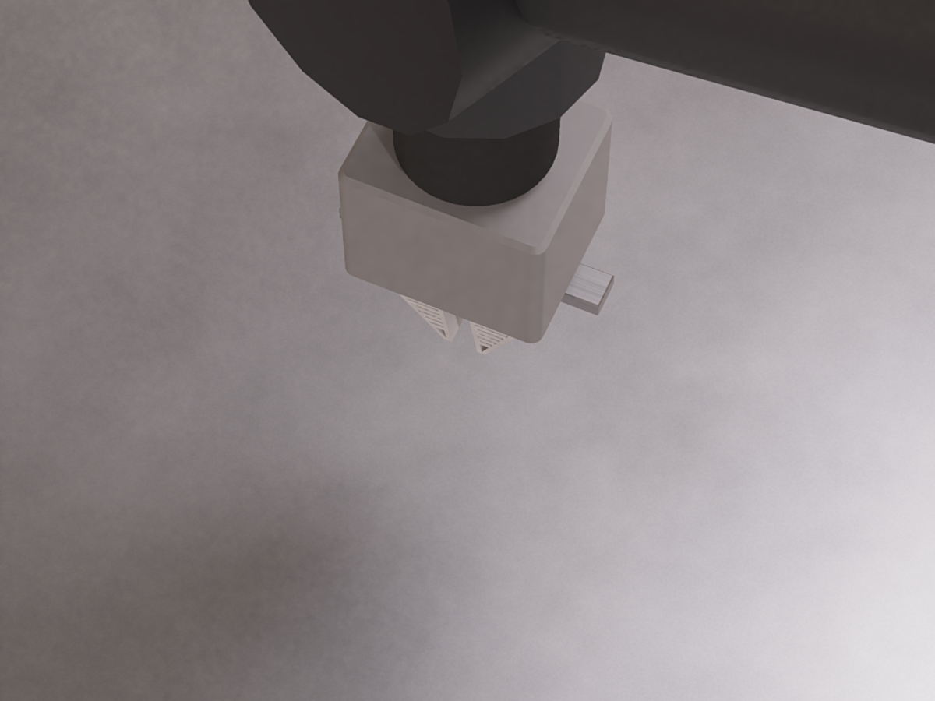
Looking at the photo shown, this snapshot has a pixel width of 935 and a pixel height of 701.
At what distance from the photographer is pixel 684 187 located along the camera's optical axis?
100.2cm

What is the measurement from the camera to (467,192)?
0.749 meters

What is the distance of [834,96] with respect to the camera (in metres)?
0.557

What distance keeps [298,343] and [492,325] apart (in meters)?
0.174

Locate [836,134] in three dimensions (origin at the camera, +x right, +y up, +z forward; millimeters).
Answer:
(146, 85, 1018)

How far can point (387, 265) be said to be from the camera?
79.4cm

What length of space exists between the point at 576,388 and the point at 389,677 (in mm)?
137

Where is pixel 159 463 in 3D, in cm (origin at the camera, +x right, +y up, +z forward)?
(-11.1, -4.0, 92.5)

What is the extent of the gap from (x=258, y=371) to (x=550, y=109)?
27.7 cm

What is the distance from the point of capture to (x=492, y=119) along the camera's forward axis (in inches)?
27.41

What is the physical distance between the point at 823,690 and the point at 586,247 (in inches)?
7.12

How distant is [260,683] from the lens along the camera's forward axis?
2.868ft

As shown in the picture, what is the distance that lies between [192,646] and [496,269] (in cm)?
19.8

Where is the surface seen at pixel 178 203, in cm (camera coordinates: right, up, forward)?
(-11.2, 5.7, 99.5)

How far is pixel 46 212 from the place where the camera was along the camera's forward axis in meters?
0.992

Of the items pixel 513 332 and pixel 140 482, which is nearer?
pixel 513 332

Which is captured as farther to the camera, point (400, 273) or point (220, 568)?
point (220, 568)

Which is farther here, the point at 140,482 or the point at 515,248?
the point at 140,482

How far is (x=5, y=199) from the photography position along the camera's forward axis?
0.995m

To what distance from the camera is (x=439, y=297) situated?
2.614 ft

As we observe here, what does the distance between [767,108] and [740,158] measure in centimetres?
2.9
